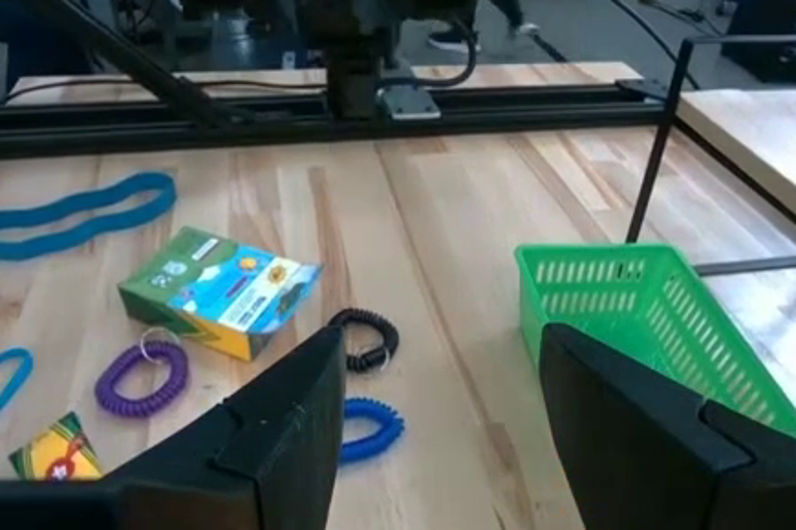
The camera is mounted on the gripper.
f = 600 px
(1) Would a hand coming straight in from the right edge of the frame pass the purple coil at pixel (136,408)'s horizontal position before reaching the black coil at pixel (363,362)'s?
Solution: No.
(2) If the black coil at pixel (363,362) tows the purple coil at pixel (136,408) behind it, which way is the pair heading in the image, left or right?
Solution: Right.
